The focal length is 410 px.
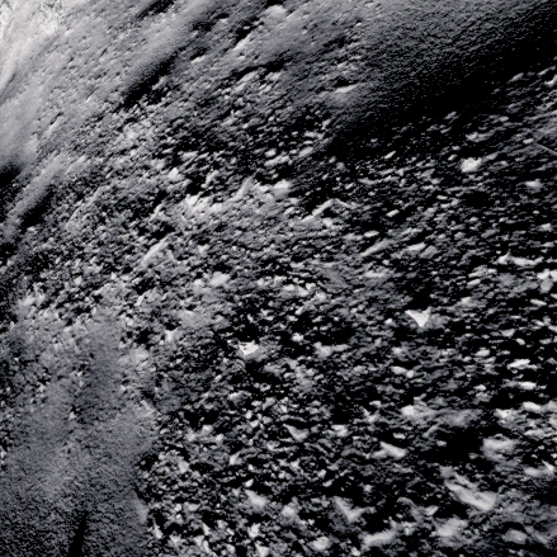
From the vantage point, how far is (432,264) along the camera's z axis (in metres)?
1.18

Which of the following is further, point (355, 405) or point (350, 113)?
point (350, 113)

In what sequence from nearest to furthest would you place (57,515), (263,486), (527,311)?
(527,311) → (263,486) → (57,515)

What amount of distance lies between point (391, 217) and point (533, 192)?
41 cm

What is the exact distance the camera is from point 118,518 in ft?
5.01

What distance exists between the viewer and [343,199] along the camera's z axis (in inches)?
57.7

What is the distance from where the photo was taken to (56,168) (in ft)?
10.9

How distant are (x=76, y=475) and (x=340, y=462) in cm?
125

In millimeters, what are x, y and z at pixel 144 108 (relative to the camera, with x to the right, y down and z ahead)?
(-889, -1132, 2728)

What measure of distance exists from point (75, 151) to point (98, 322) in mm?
1738

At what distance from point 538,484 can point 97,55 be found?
4.39 meters

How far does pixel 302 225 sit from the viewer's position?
5.01ft

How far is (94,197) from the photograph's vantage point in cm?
270

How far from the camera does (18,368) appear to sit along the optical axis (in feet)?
8.06

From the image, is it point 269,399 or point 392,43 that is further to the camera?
point 392,43

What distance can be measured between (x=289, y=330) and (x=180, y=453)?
1.97 ft

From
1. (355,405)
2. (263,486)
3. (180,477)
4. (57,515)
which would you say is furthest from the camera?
(57,515)

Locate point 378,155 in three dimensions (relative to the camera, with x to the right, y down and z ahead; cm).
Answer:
(37, -45, 146)

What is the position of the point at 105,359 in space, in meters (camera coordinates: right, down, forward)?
(-0.82, 0.39, 1.98)

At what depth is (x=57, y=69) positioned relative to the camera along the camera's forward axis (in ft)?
14.4

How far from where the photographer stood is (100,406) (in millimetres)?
1854

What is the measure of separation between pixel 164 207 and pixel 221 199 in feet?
1.42

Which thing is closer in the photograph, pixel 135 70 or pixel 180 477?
pixel 180 477
